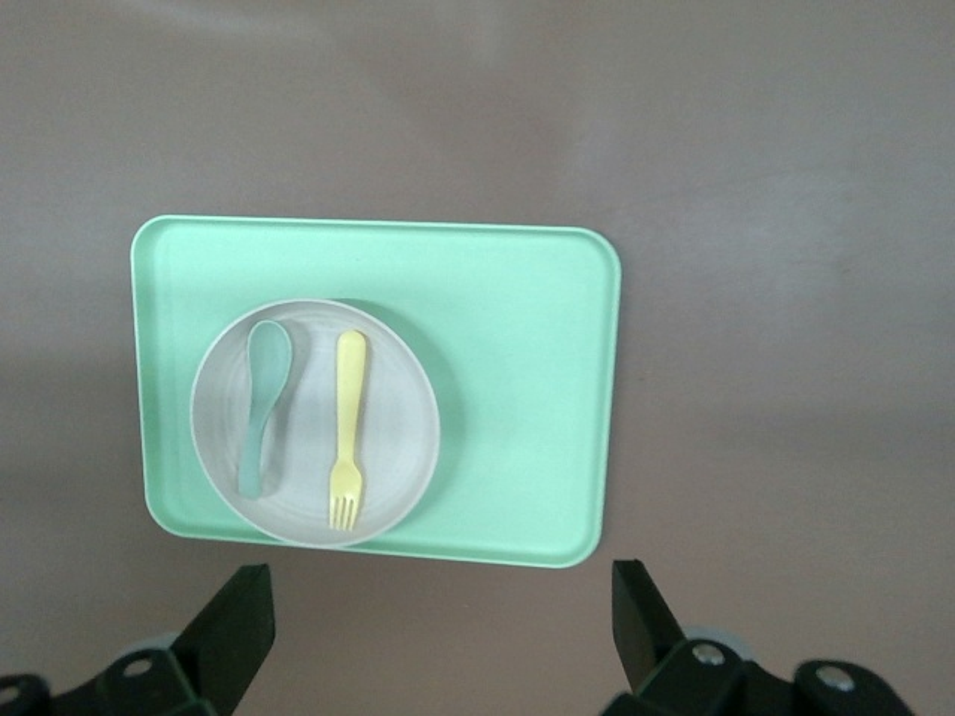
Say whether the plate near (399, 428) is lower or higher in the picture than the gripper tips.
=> Higher.
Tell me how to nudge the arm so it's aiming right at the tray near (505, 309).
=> Right 3.2 cm, up 6.6 cm.
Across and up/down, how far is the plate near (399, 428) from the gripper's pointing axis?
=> Left 5.1 cm, down 2.9 cm.
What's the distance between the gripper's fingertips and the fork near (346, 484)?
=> Roughly 31.9 cm.
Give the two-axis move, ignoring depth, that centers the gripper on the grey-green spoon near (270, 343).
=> Left 14.8 cm, up 4.0 cm.
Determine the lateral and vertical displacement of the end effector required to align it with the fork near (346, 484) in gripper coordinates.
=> Left 9.4 cm, down 7.4 cm.
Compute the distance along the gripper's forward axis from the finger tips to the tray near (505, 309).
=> Roughly 28.6 cm.
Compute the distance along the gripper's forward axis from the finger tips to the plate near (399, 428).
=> Roughly 29.4 cm.
